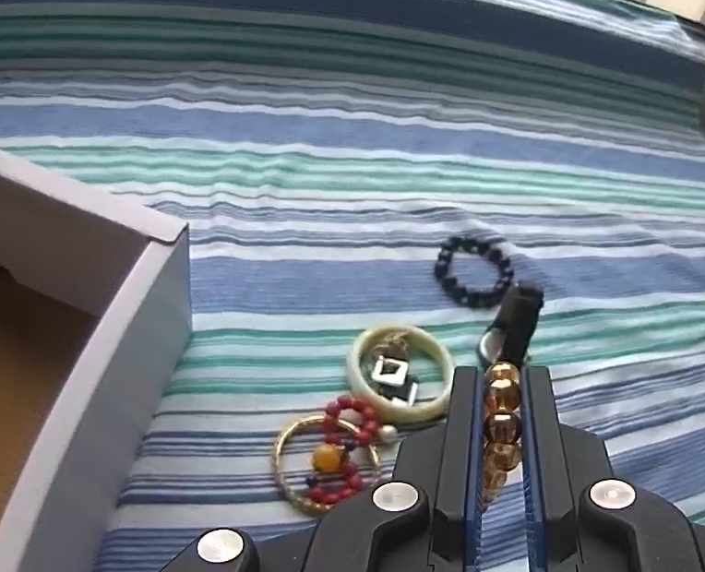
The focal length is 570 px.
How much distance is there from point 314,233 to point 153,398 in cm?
19.6

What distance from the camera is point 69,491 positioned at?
222 millimetres

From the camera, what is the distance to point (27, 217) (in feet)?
1.03

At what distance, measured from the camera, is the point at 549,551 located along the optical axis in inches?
2.65

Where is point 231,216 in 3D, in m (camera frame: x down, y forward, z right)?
(-0.054, 0.452, -0.099)

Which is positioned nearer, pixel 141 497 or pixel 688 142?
pixel 141 497

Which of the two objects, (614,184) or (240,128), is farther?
(614,184)

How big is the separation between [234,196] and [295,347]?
6.05 inches

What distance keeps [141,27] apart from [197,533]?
505 mm

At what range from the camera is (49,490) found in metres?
0.20

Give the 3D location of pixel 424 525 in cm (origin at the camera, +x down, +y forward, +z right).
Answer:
(3.6, 8.0, 0.9)

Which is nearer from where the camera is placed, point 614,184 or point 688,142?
point 614,184

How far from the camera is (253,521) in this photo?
0.30 metres

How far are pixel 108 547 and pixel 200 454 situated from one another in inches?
3.23

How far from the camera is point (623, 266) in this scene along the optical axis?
508 mm

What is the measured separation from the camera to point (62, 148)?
464mm

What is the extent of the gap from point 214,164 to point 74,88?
0.659 ft

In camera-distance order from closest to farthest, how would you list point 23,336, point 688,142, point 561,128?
point 23,336, point 561,128, point 688,142

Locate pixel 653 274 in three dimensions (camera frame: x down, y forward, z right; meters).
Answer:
(-0.009, 0.509, 0.296)

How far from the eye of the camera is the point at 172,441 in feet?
1.06

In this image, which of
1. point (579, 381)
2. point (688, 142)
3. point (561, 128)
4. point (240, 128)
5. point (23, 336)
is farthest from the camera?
point (688, 142)

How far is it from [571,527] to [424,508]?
0.02m

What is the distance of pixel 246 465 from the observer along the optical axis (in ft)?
1.06
